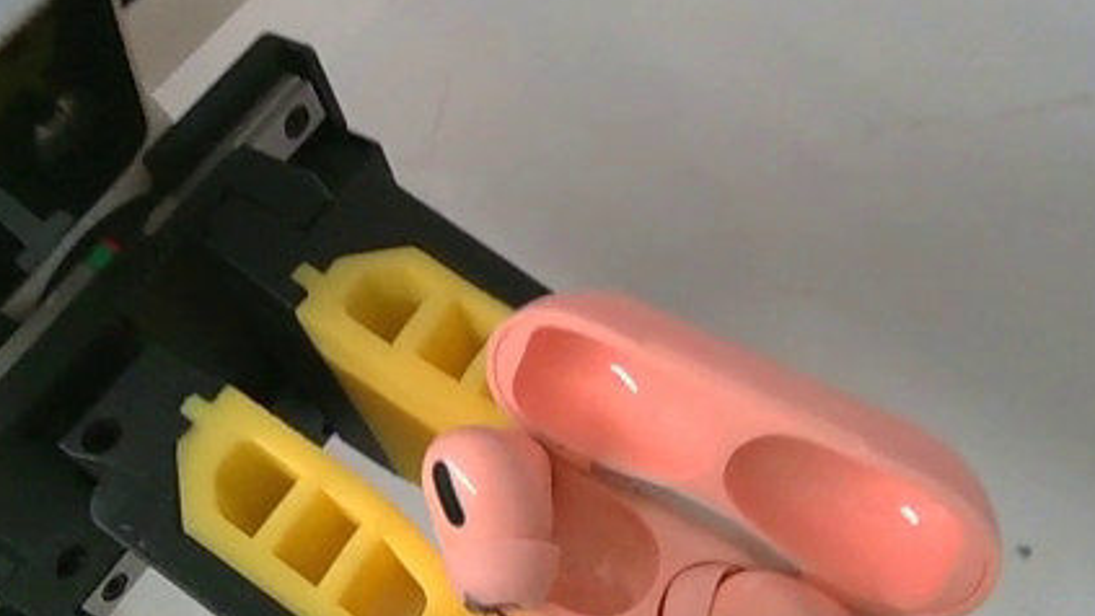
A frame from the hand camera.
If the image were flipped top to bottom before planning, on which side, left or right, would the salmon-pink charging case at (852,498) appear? Right.
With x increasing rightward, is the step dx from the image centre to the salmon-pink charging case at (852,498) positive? Yes.
